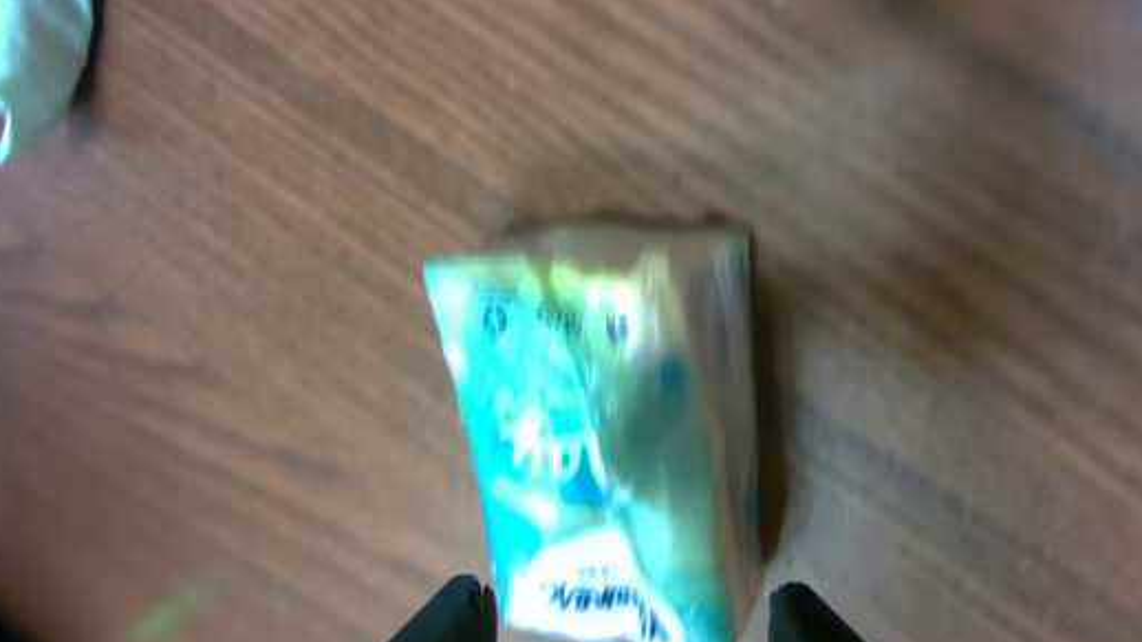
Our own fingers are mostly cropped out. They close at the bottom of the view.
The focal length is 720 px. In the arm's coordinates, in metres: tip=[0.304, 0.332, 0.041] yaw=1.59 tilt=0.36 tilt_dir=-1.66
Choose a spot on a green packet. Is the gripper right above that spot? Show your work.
Green packet: pixel (594, 321)
Going straight down, the gripper lands at: (691, 534)
Offset right in the picture ≈ -0.015 m
Offset up in the picture ≈ 0.034 m
Picture right, in the arm's axes = (cos(yaw), sin(yaw)) = (cos(1.59), sin(1.59)) = (-0.019, 1.000)
Picture up, in the arm's axes = (-sin(yaw), cos(yaw)) = (-1.000, -0.019)
Move = offset right × picture right + offset up × picture up = -0.015 × (-0.019, 1.000) + 0.034 × (-1.000, -0.019) = (-0.034, -0.016) m
Goal = tip + move = (0.304, 0.332) + (-0.034, -0.016) = (0.270, 0.316) m
Length of the move = √((-0.034)² + (-0.016)²) = 0.038 m
Lined up (within 0.02 m)? 0.038 ≥ 0.02, so no
